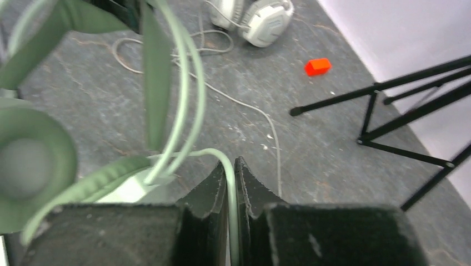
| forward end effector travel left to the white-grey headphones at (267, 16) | 369 mm. |
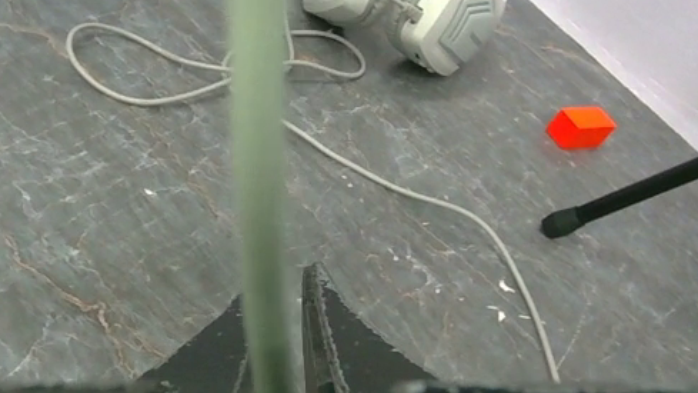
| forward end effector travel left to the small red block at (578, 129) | 290 mm. |
